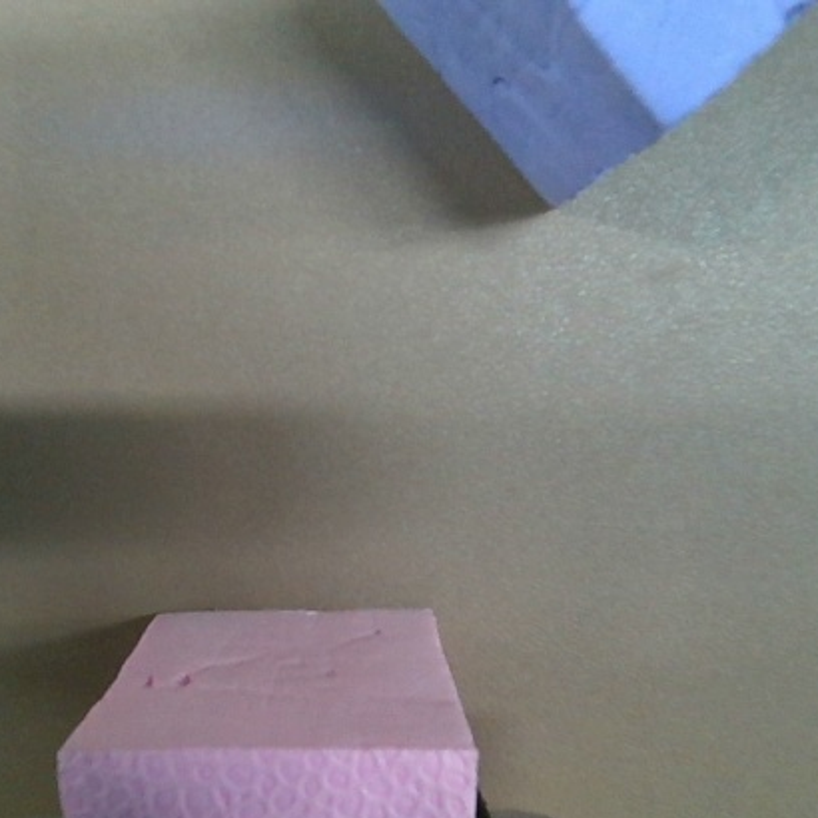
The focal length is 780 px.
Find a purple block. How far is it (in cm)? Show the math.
Position in the image: (268, 783)
Opposite edges: (60, 784), (475, 784)
Size in pixels = 475 - 60 = 415 px
True size ≈ 5.7 cm
Depth = focal length × true size / size in pixels = 780 × 5.7 / 415 = 10.7 cm
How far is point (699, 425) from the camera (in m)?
0.160
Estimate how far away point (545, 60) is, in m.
0.109
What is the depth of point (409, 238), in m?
0.156
